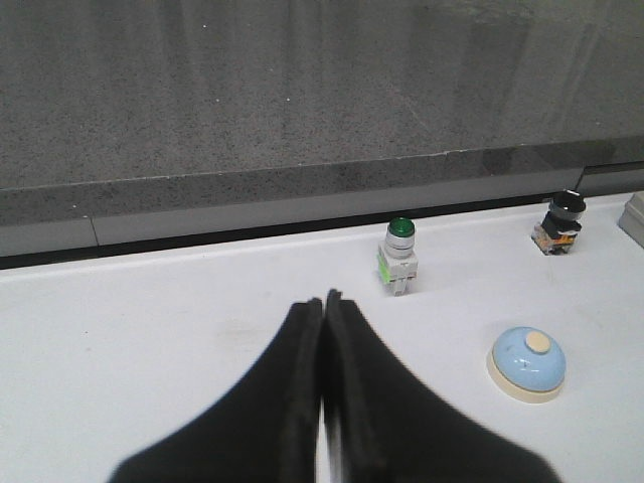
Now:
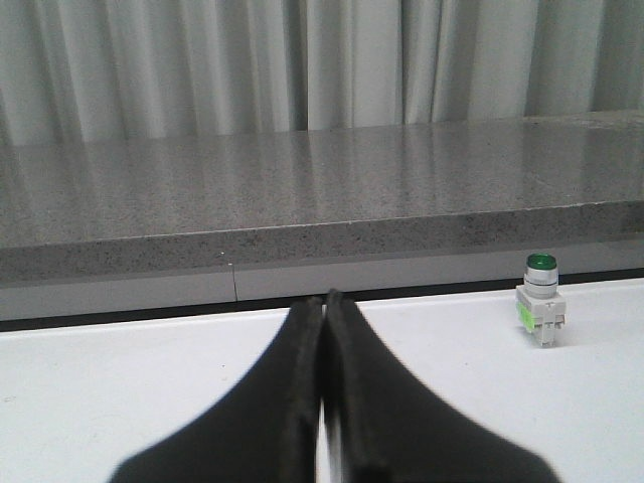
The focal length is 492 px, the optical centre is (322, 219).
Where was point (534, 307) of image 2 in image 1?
[391, 267]
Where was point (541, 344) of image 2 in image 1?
[395, 292]
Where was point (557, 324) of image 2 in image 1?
[409, 278]
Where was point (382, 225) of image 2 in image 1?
[254, 175]
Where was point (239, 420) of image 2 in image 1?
on the gripper
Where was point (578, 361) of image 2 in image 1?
[422, 311]
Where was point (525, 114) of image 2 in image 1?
out of view
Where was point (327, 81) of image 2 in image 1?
out of view
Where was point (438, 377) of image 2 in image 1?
hidden
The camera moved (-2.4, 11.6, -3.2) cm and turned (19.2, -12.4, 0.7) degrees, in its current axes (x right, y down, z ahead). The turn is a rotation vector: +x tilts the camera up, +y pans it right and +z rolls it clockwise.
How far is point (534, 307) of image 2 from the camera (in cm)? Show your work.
Match in image 1: (391, 267)
Lens distortion: small
Corrected for the turn = (391, 267) rotated by (-19.2, 12.4, -0.7) degrees = (521, 454)
Parallax in y = 454 − 307 = 147 px
Pixels from centre = 454 − 219 = 235 px
Depth = (focal length × move down − pixels from centre × move ahead) ÷ parallax = (492 × 11.6 − 235 × (-3.2)) ÷ 147 = (5707.2 − (-752)) ÷ 147 = 6459.2 ÷ 147 = 43.9 cm
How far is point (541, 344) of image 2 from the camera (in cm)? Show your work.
Match in image 1: (395, 292)
Lens distortion: small
Corrected for the turn = (395, 292) rotated by (-19.2, 12.4, -0.7) degrees = (529, 487)
Parallax in y = 487 − 344 = 143 px
Pixels from centre = 487 − 219 = 268 px
Depth = (focal length × move down − pixels from centre × move ahead) ÷ parallax = (492 × 11.6 − 268 × (-3.2)) ÷ 143 = (5707.2 − (-857.6)) ÷ 143 = 6564.8 ÷ 143 = 45.9 cm
